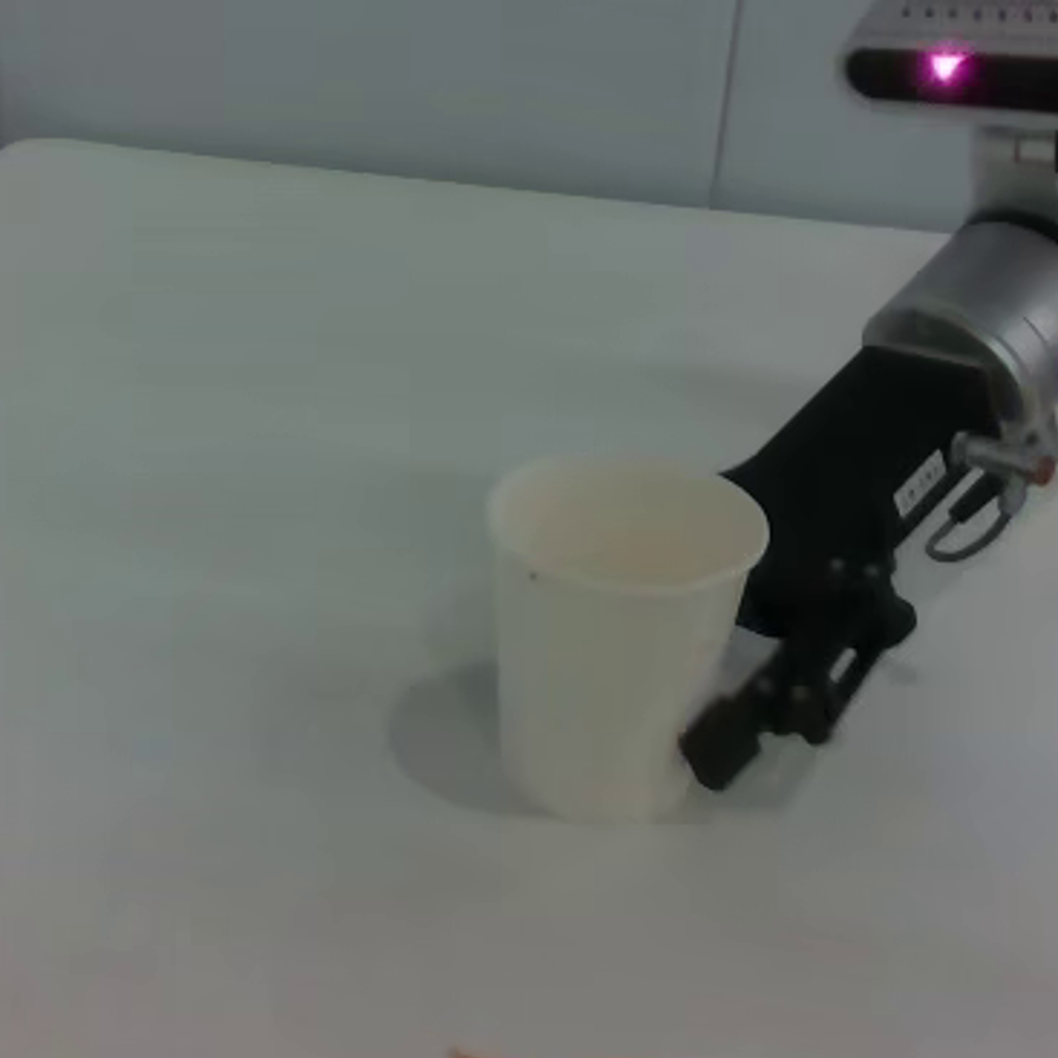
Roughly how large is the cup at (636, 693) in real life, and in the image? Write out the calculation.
True size ~ 9.6 cm
Edge pixels: (624, 461), (643, 821)
Size in the image = sqrt((643 - 624)**2 + (821 - 461)**2) = 361 px
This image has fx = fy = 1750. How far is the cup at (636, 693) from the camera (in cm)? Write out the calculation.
Depth = focal length * true size / size in the image = 1750 * 9.6 / 361 = 46.5 cm
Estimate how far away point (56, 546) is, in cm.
57.8
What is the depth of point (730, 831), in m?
0.47
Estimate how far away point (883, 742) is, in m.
0.50
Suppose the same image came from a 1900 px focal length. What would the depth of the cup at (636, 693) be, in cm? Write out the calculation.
Depth = focal length * true size / size in the image = 1900 * 9.6 / 361 = 50.5 cm
